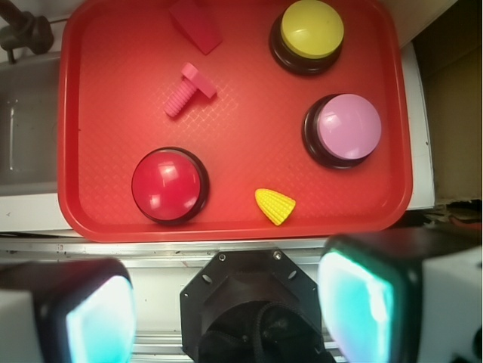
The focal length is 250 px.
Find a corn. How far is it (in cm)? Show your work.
Pixel: (275, 206)
Endpoints: (260, 188), (288, 216)
Apparent size = sqrt((288 - 260)**2 + (216 - 188)**2) = 40 px
Real size ~ 4.5 cm
Depth = focal length * real size / apparent size = 250 * 4.5 / 40 = 28.1 cm
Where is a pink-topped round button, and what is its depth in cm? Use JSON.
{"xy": [347, 128], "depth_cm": 26.8}
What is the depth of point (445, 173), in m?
0.288
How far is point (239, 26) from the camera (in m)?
0.303
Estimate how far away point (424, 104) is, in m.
0.302
